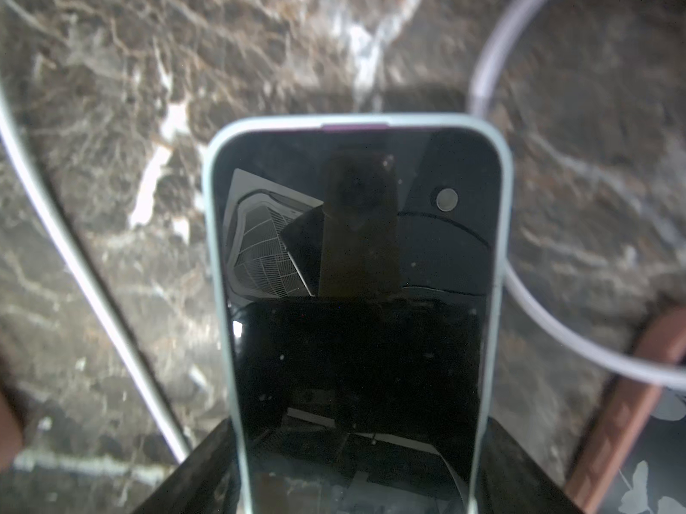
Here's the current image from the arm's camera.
**Tell me how far into the scene the point at (x=42, y=260) sits, measured from the camera. [cm]**
10.3

**From the camera, how far is the point at (x=607, y=253)? [cm]**
8.1

**How far off is the point at (x=16, y=141) from whoever took this picture? [cm]**
9.5

**The point at (x=551, y=112) is how far from the camera? [cm]**
7.6

**Please estimate how far the point at (x=607, y=253) lies from the point at (x=16, y=141). [cm]**
18.3

**Find the depth of the point at (x=127, y=253). [cm]**
9.9

**Measure the straight-line distance from the point at (x=127, y=253) to the point at (x=42, y=260). [cm]**
3.2

